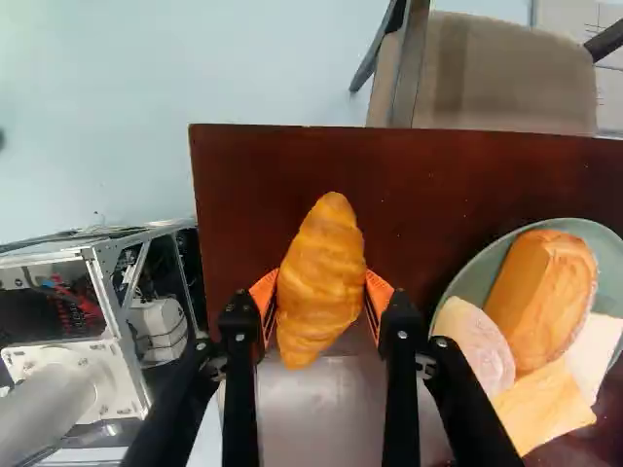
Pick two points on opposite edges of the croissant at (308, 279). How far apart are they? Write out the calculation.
Physical size ≈ 6.1 cm
Edges: (277, 276), (362, 285)
Size in the image = √((362 - 277)² + (285 - 276)²) = 85 px
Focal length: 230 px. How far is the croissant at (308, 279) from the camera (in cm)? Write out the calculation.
Depth = focal length · physical size / size in the image = 230 · 6.1 / 85 = 16.5 cm
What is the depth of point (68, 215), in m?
0.901
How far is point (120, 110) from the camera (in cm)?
84.4
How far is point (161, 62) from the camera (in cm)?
82.3
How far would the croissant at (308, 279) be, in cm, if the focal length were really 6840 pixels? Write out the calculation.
Depth = focal length · physical size / size in the image = 6840 · 6.1 / 85 = 490.9 cm
